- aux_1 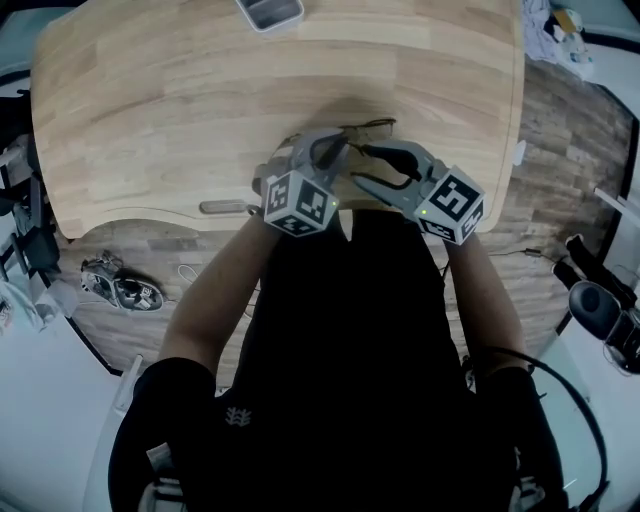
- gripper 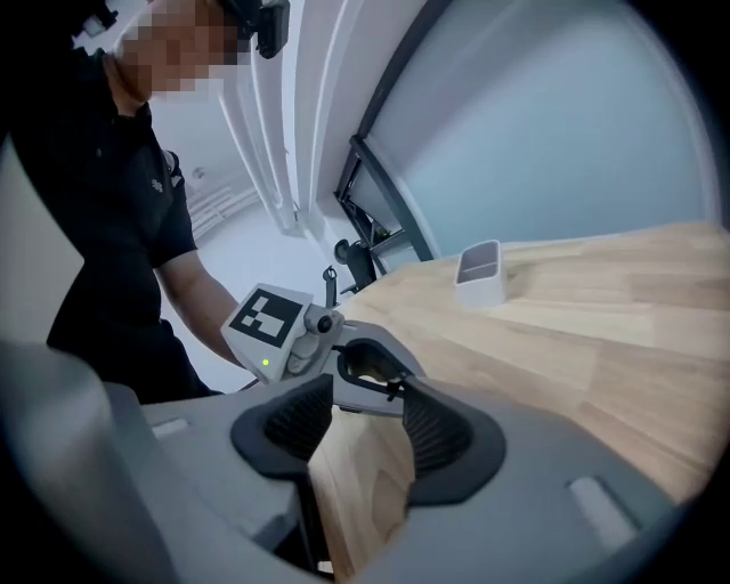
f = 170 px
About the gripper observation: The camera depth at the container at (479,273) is 1.1 feet.
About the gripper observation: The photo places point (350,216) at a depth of 7.1 feet.
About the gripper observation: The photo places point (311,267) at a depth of 9.4 feet.
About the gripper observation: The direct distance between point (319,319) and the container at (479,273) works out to 1.1 feet.
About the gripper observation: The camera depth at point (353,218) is 7.1 feet.
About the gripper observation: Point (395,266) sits 7.0 feet from the camera.
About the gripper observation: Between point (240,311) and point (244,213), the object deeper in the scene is point (244,213).
